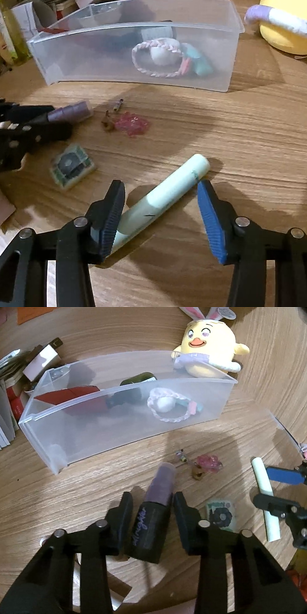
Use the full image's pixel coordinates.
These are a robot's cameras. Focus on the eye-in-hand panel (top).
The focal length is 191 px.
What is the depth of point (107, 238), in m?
0.072
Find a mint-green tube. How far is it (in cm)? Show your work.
Pixel: (163, 196)
Endpoints: (147, 193), (163, 213)
Size in pixels = √((163 − 147)² + (213 − 193)²) = 26 px
True size ≈ 1.6 cm
Depth = focal length × true size / size in pixels = 191 × 1.6 / 26 = 11.8 cm
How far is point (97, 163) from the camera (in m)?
0.151
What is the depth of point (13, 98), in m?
0.244
